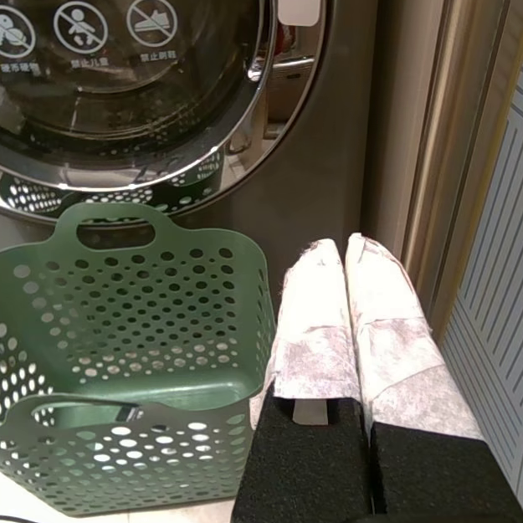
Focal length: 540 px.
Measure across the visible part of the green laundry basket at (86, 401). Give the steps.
Physical span ≈ 40.0 cm
Edge pixels: (55, 508), (145, 206)
Span in pixels = √((145 − 55)² + (508 − 206)²) = 315 px
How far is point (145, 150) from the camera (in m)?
0.680
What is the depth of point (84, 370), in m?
0.852
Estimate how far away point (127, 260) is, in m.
0.726
